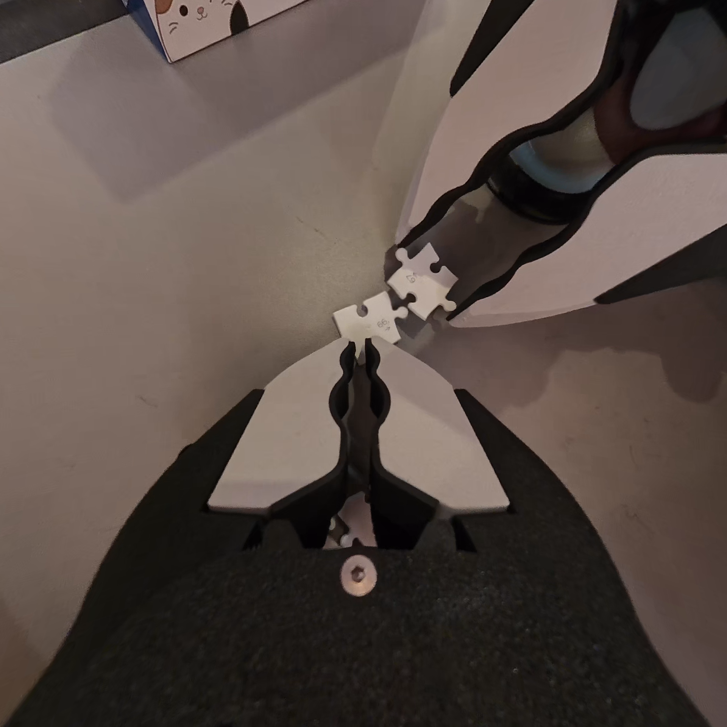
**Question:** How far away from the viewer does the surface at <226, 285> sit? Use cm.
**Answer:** 14.1 cm

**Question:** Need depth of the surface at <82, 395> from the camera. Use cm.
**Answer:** 12.6 cm

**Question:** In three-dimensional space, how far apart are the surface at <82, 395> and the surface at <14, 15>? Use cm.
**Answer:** 17.5 cm

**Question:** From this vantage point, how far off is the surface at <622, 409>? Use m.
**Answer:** 0.171 m

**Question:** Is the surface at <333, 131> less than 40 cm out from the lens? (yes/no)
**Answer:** yes

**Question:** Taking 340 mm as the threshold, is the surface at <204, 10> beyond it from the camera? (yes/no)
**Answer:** no

